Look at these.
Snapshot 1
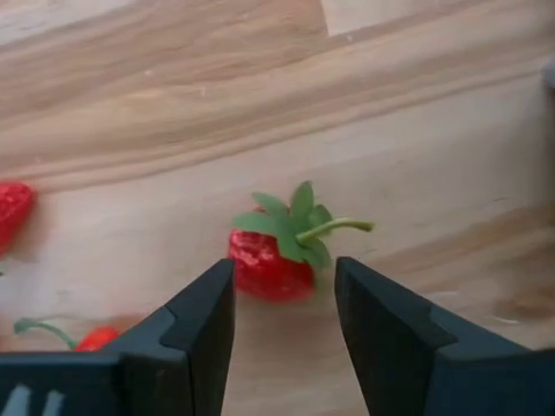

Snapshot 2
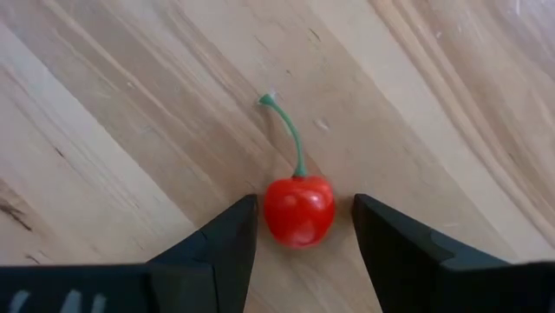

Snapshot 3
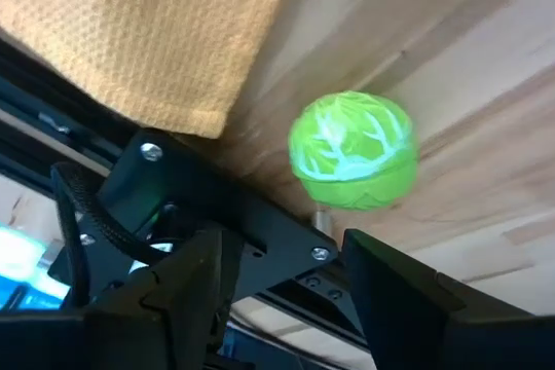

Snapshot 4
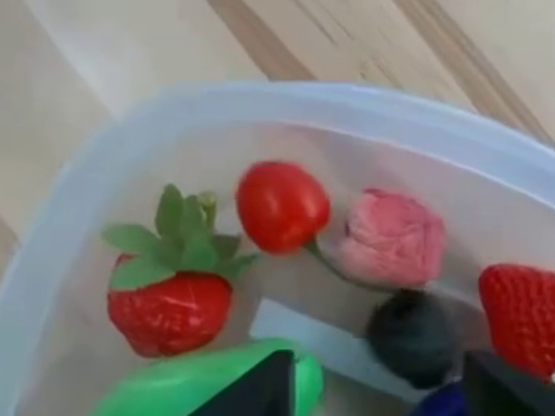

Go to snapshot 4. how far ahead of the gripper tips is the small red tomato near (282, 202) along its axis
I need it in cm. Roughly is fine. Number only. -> 3
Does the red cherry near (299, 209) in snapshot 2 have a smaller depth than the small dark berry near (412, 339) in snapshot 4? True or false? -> True.
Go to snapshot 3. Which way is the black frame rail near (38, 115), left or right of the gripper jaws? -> left
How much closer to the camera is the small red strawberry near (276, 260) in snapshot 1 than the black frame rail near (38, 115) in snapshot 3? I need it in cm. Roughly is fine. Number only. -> 3
